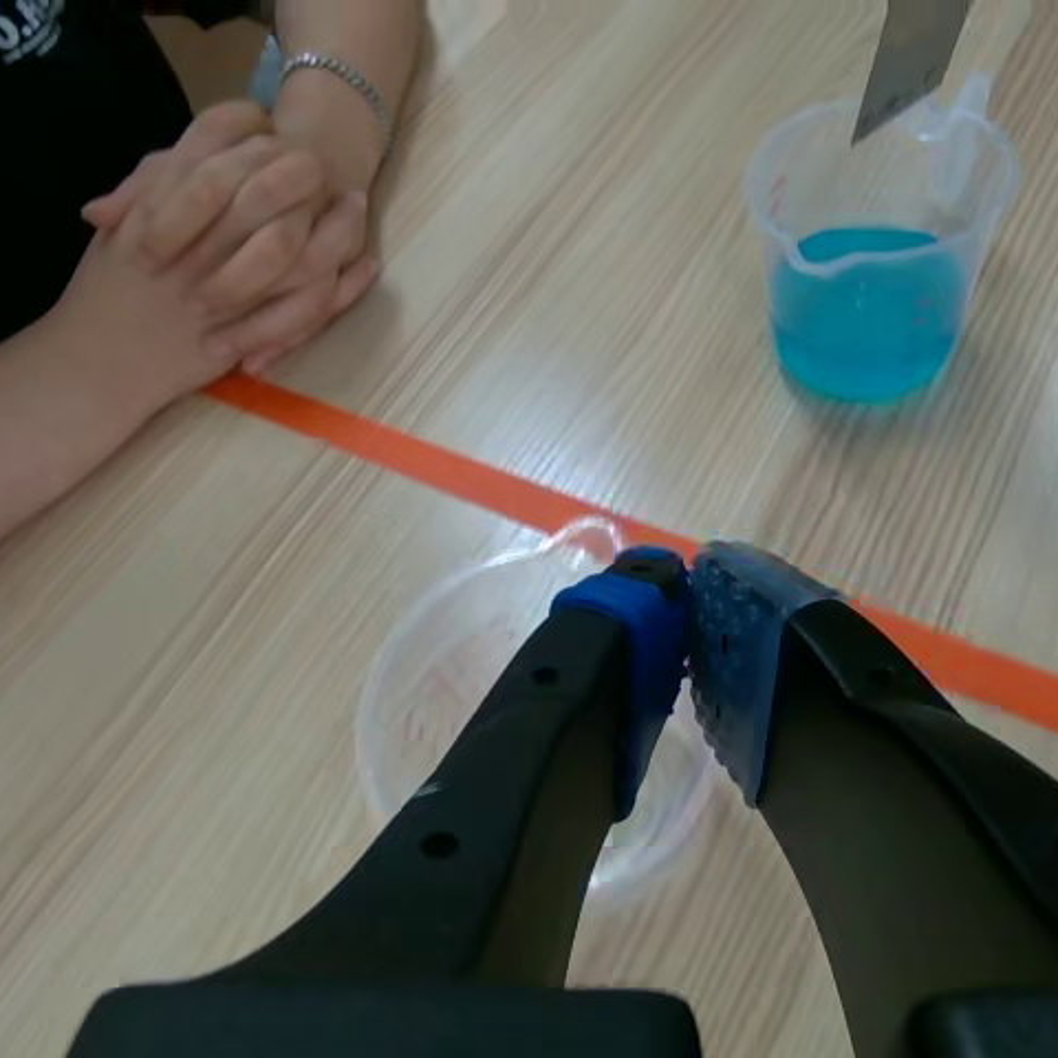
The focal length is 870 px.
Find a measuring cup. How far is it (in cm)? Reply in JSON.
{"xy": [880, 230], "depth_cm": 36.7}
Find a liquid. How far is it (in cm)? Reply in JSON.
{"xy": [865, 336], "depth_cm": 31.8}
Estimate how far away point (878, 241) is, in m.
0.367
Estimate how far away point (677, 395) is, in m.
0.376
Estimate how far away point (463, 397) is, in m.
0.396
